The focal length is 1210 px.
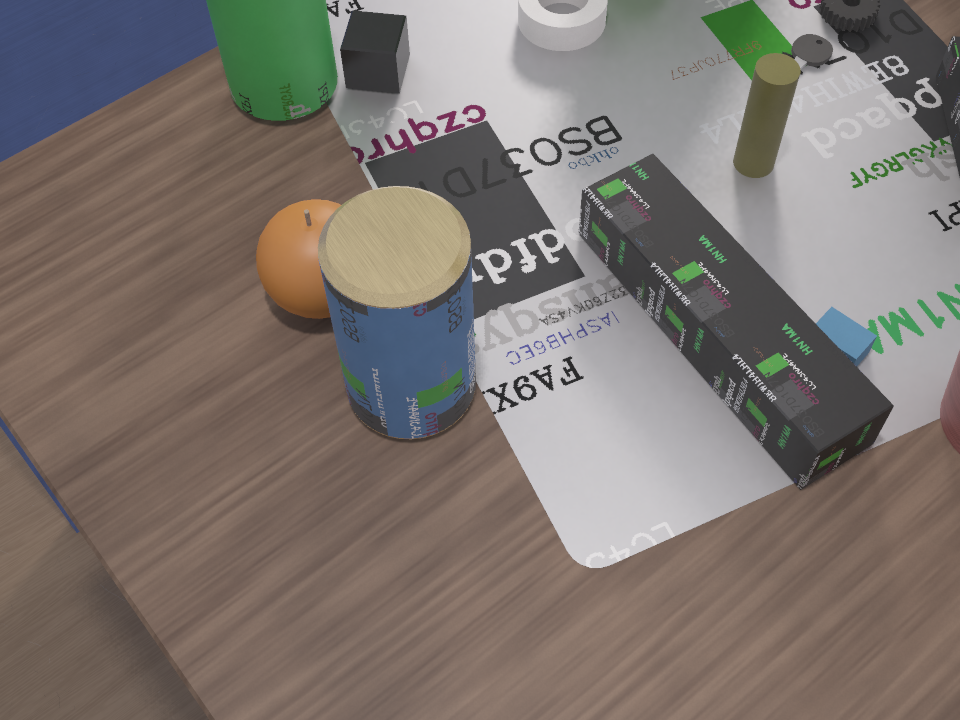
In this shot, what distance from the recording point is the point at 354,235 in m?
0.517

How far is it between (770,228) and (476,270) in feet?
0.544

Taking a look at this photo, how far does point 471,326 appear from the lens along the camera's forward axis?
0.559 metres

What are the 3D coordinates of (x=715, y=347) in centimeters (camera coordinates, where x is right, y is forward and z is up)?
(11.5, 59.0, 0.6)

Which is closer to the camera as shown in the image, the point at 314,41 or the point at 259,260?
the point at 259,260

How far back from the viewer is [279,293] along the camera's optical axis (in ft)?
2.002

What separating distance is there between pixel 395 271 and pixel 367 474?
0.128 m

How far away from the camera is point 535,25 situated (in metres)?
0.739

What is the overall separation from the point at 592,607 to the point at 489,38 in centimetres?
37.7

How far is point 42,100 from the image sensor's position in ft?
3.522

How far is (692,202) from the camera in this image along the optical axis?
631mm

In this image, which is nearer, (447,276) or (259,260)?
(447,276)

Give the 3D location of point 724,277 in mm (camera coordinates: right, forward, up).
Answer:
(123, 605, 41)

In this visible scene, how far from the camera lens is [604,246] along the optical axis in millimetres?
647

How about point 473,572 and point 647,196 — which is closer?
point 473,572

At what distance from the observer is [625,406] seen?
611 mm

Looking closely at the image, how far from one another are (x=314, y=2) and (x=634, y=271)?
0.753 feet
